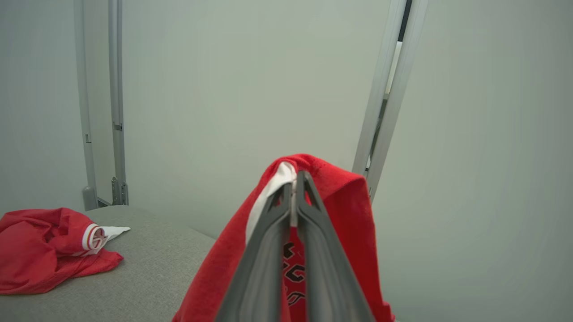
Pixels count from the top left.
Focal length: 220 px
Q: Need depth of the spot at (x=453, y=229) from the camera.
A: about 41.4 centimetres
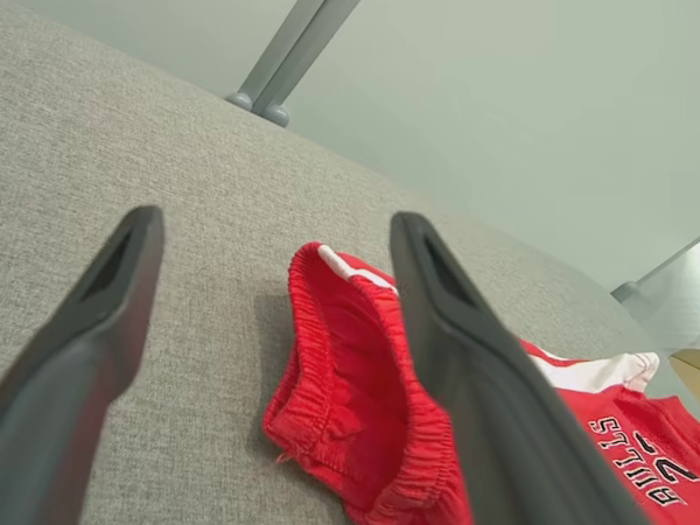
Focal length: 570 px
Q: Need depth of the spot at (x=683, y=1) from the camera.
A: about 75.7 centimetres
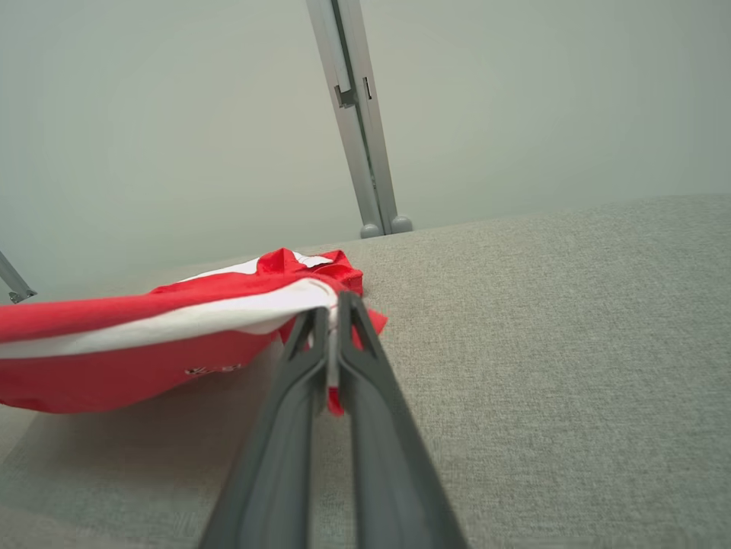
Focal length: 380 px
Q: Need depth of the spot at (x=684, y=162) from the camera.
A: about 62.5 centimetres
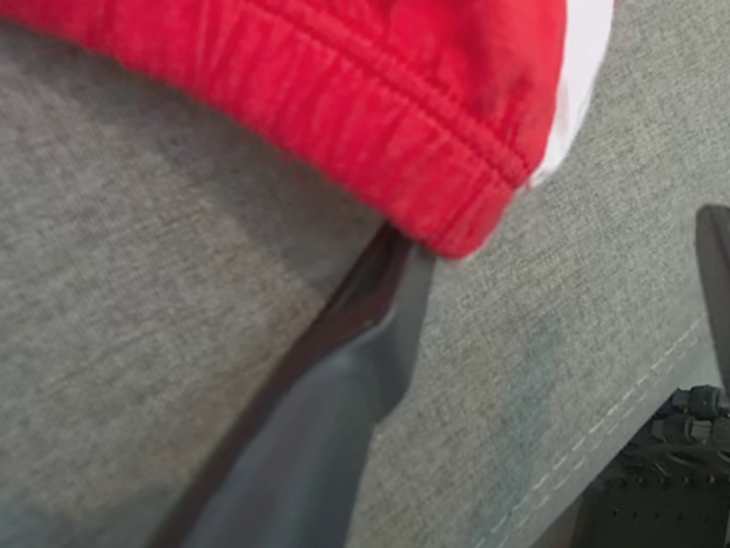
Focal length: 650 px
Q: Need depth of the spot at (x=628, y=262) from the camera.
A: about 14.7 centimetres
